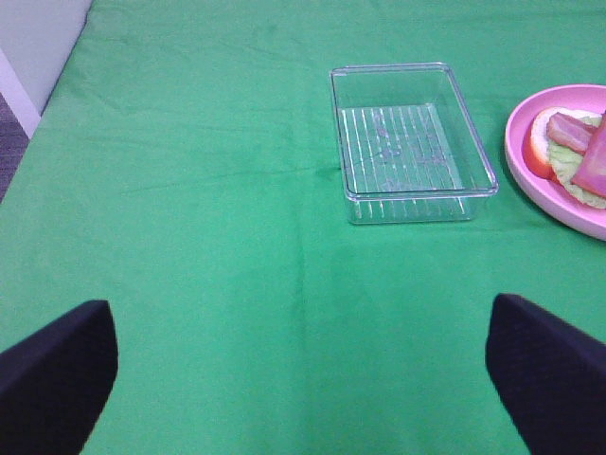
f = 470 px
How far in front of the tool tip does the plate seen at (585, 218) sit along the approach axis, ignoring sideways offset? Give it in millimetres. About 278 millimetres along the axis.
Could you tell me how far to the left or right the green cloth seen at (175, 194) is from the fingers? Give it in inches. It's 4.8 inches to the left.
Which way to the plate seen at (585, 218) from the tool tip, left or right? Right!
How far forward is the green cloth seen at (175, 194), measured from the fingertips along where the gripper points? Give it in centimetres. Estimated 34.6 centimetres.
